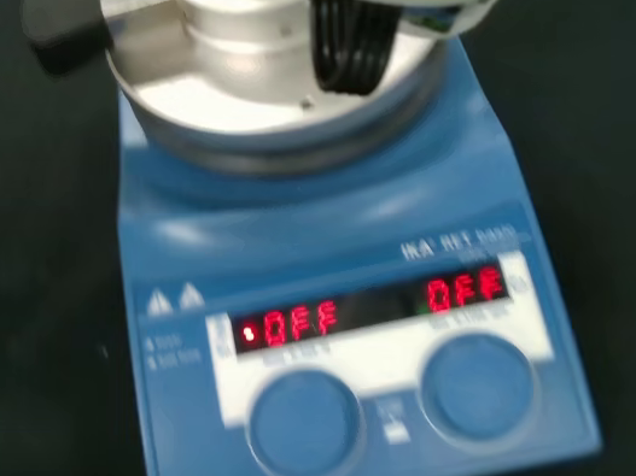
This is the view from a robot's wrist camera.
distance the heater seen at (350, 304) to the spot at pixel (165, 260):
3.0 inches.
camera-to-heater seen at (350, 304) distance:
10.8 inches.
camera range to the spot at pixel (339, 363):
10.5 inches.
